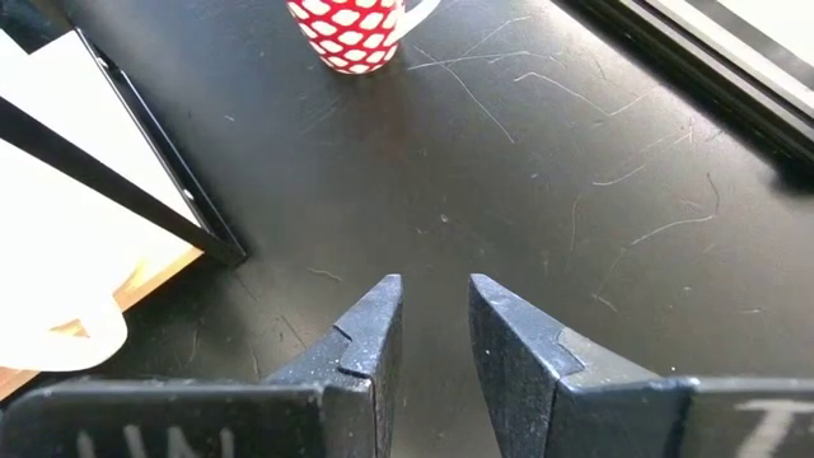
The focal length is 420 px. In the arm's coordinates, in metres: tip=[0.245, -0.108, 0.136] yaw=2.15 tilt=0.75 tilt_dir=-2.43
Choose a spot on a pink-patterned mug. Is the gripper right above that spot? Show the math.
Pink-patterned mug: at (354, 29)
Spot straight below the gripper: (453, 353)
Offset right in the image ≈ -0.052 m
Offset up in the image ≈ 0.187 m
Image right, in the arm's axes = (cos(yaw), sin(yaw)) = (cos(2.15), sin(2.15)) = (-0.547, 0.837)
Image up, in the arm's axes = (-sin(yaw), cos(yaw)) = (-0.837, -0.547)
Move = offset right * image right + offset up * image up = -0.052 * (-0.547, 0.837) + 0.187 * (-0.837, -0.547) = (-0.128, -0.146) m
Target = tip + move = (0.245, -0.108) + (-0.128, -0.146) = (0.117, -0.254) m
Distance to move = sqrt((-0.128)^2 + (-0.146)^2) = 0.194 m
Lined up (within 0.02 m)? 0.194 >= 0.02, so no
